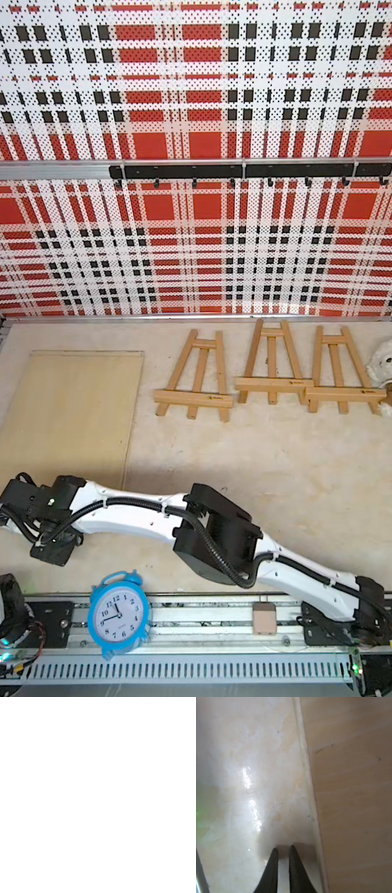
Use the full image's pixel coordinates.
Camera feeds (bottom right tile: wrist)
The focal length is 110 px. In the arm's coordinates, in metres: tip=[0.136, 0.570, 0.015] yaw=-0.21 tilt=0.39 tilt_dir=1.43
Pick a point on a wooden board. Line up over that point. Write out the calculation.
Wooden board: pixel (378, 798)
Where the gripper would land: (282, 853)
Offset right in the picture ≈ 0.076 m
Offset up in the picture ≈ 0.048 m
Picture right, in the arm's axes = (cos(yaw), sin(yaw)) = (cos(-0.21), sin(-0.21)) = (0.978, -0.208)
Picture up, in the arm's axes = (-sin(yaw), cos(yaw)) = (0.208, 0.978)
Move = offset right · picture right + offset up · picture up = 0.076 · (0.978, -0.208) + 0.048 · (0.208, 0.978) = (0.084, 0.031) m
Target = tip + move = (0.136, 0.570) + (0.084, 0.031) = (0.220, 0.601) m
Length of the move = √(0.084² + 0.031²) = 0.090 m
Lined up to begin with (within 0.02 m)? 0.090 ≥ 0.02, so no
